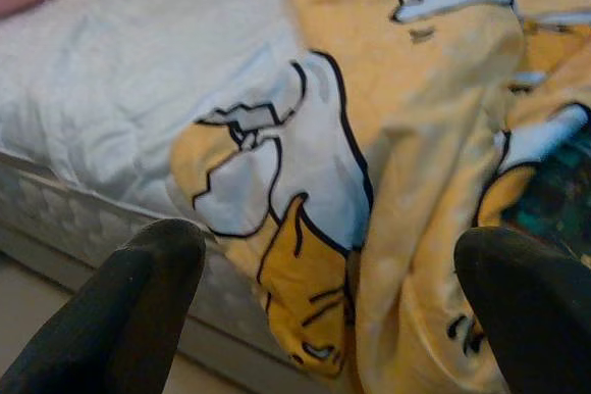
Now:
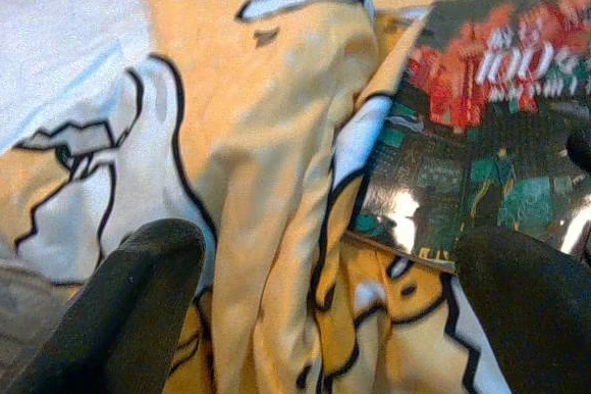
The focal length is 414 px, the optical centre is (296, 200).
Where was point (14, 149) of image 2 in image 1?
[197, 124]
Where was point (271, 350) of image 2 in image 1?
[422, 299]
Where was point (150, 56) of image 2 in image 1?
[309, 52]
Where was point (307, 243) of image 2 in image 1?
[463, 210]
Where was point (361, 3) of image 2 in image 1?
[510, 6]
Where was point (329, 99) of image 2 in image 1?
[483, 88]
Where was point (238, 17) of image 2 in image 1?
[392, 19]
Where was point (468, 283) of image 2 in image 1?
on the gripper
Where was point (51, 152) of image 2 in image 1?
[225, 127]
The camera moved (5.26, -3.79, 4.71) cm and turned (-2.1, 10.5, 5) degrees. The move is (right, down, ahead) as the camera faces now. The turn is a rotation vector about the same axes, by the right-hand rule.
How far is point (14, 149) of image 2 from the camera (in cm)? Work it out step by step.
In image 1: (197, 124)
Lens distortion: small
With the camera's turn undone = (197, 124) rotated by (2.1, -10.5, -5) degrees = (103, 116)
Parallax in x = 103 − 14 = 89 px
Pixels from centre = 103 − 296 = -193 px
Depth = (focal length × move right − pixels from centre × move ahead) ÷ parallax = (414 × 5.26 − (-193) × 4.71) ÷ 89 = (2177.64 − (-909.03)) ÷ 89 = 3086.67 ÷ 89 = 34.7 cm
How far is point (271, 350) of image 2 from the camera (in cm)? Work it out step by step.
In image 1: (422, 299)
Lens distortion: small
With the camera's turn undone = (422, 299) rotated by (2.1, -10.5, -5) degrees = (349, 272)
Parallax in x = 349 − 271 = 78 px
Pixels from centre = 349 − 296 = 53 px
Depth = (focal length × move right − pixels from centre × move ahead) ÷ parallax = (414 × 5.26 − 53 × 4.71) ÷ 78 = (2177.64 − 249.63) ÷ 78 = 1928.01 ÷ 78 = 24.7 cm
